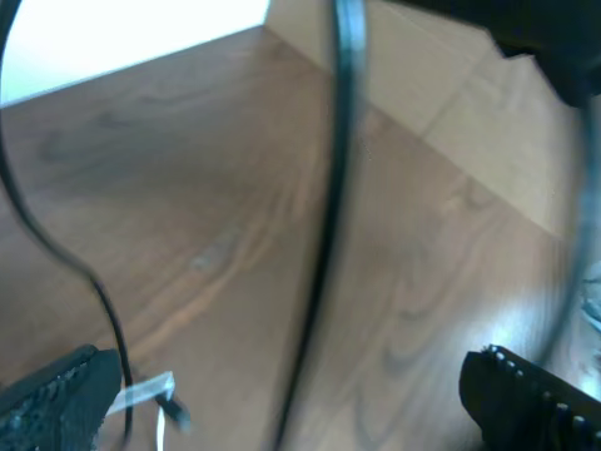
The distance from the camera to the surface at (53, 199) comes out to 0.43 m.
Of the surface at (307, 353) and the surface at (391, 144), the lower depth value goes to the surface at (307, 353).
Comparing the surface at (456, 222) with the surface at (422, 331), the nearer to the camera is the surface at (422, 331).
